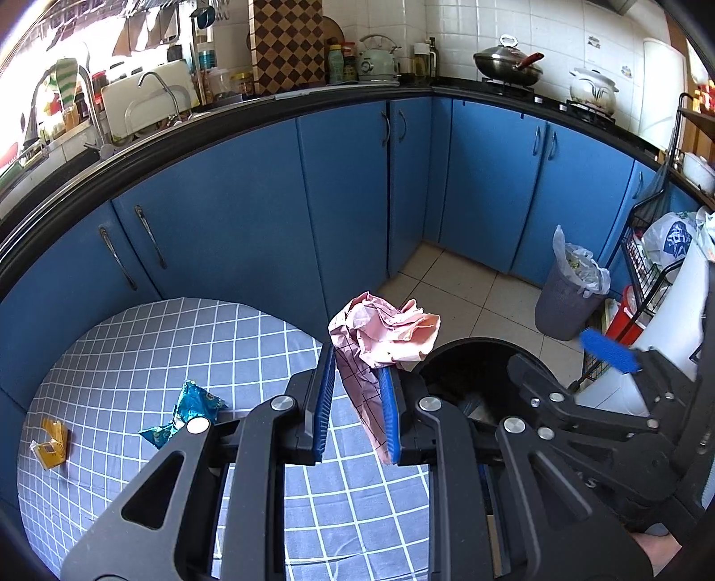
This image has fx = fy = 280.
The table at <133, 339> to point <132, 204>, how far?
Approximately 19.0cm
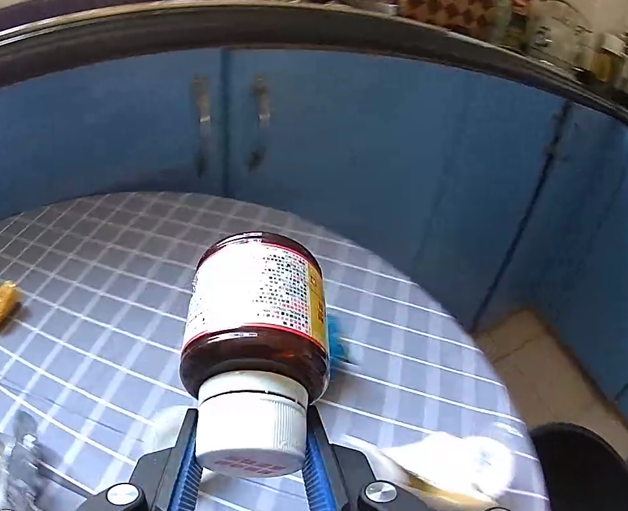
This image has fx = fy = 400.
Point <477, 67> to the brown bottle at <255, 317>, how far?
Approximately 60.4cm
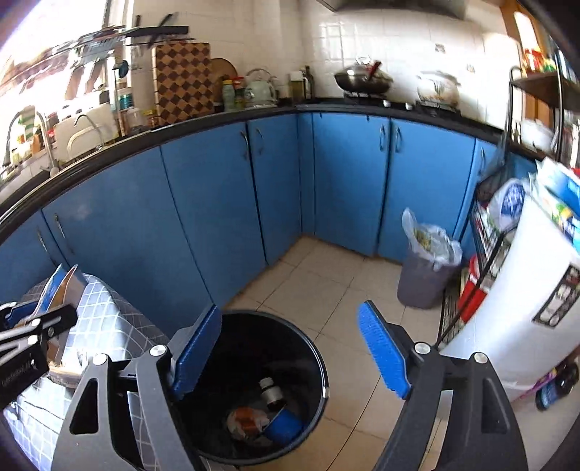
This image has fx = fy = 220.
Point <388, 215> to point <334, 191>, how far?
Approximately 29.5cm
